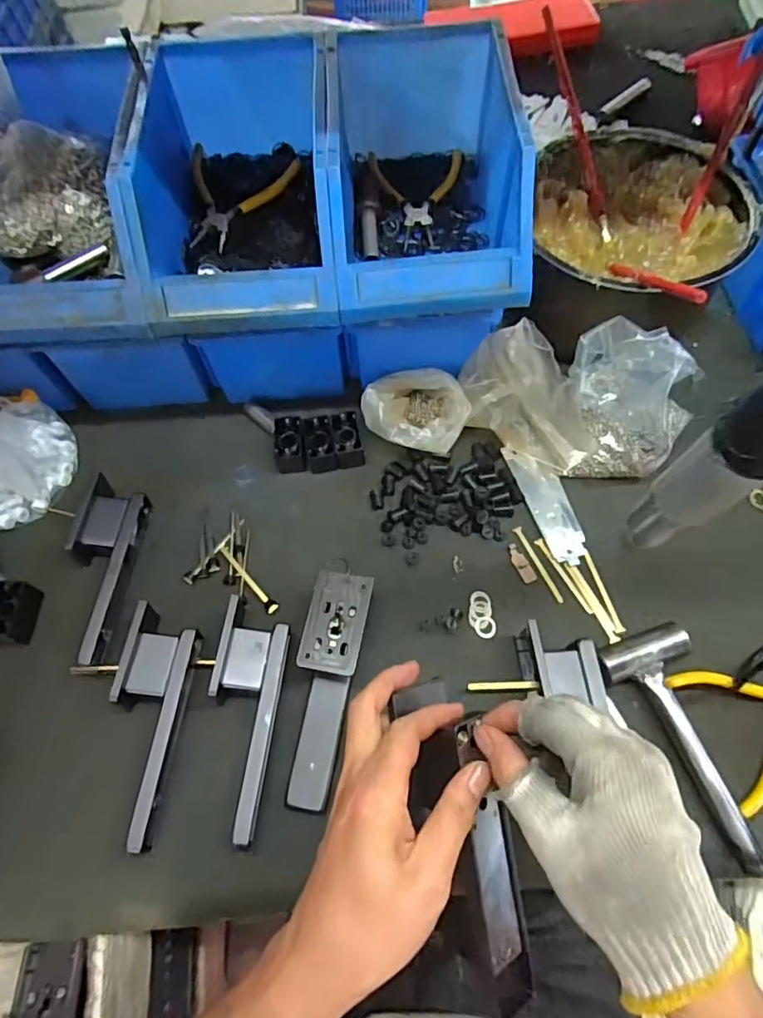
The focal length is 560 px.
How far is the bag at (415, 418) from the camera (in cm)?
57.8
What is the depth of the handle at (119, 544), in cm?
53.1
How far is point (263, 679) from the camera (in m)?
0.436
